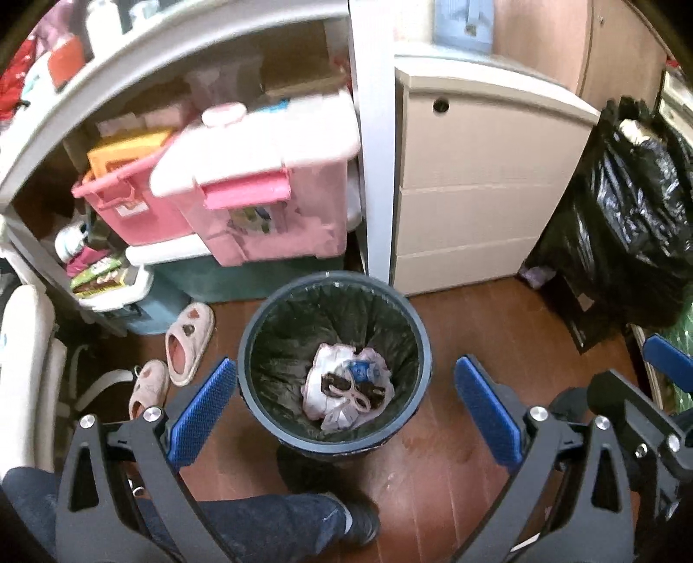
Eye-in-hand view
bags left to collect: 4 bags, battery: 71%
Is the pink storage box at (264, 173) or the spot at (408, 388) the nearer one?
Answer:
Looks like the pink storage box at (264, 173).
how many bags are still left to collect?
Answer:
4 bags
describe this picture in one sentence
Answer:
a robot-style gripper view looks down at a cluttered room with a wooden floor, where a lined bin with some trash in it sits in front of shelves of storage boxes and a pale cabinet.
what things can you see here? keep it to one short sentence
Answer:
a lined trash bin, storage boxes, a pair of slippers, a white cabinet, a black plastic bag and black grippers with blue pads.
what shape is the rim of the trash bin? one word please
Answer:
round
